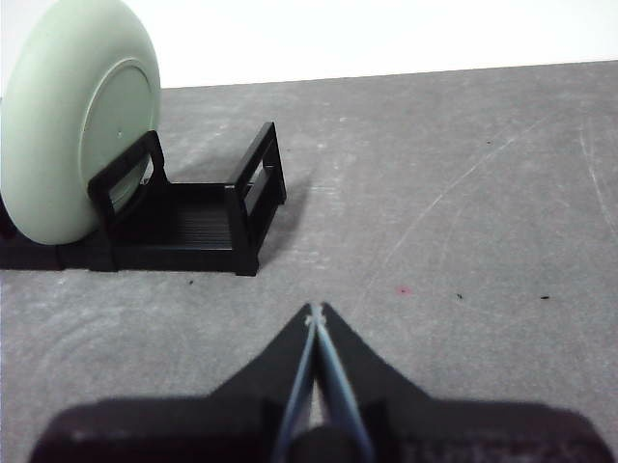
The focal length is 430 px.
<question>How much distance separates the camera from the green plate at (77, 131) (millimeters)?</question>
<answer>Looks like 283 mm.</answer>
<question>Please give distance of the green plate at (77, 131) from the spot at (480, 148). (in millimeters)</question>
<answer>Estimated: 378 mm.</answer>
<question>From the camera's point of view, is the spot at (480, 148) more than 280 mm away?</question>
<answer>yes</answer>
<question>distance camera the spot at (213, 142)
(in millimeters)</question>
<answer>I'd say 562 mm.</answer>
<question>In three-dimensional space, how far apart are the spot at (84, 360) and the spot at (113, 26) (millimeters)?</question>
<answer>Roughly 222 mm.</answer>
<question>Given the spot at (10, 134) and the spot at (113, 26), return the one farther from the camera.</question>
<answer>The spot at (113, 26), it's more distant.</answer>
<question>dist the spot at (77, 22) to the spot at (213, 142) (millimeters)?</question>
<answer>Somewhere around 295 mm.</answer>
<question>What's the range from the camera to the spot at (562, 375) (millimeters)?</question>
<answer>It's roughly 236 mm from the lens.</answer>
